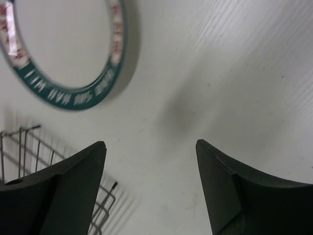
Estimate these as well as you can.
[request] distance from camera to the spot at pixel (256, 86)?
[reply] roughly 7.2 inches
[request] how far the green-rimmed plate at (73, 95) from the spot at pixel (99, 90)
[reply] roughly 2.0 inches
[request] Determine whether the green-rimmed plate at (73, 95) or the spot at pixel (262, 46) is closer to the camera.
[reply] the spot at pixel (262, 46)
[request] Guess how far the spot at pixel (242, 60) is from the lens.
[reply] roughly 7.1 inches
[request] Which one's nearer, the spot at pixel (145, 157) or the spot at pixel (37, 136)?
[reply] the spot at pixel (145, 157)
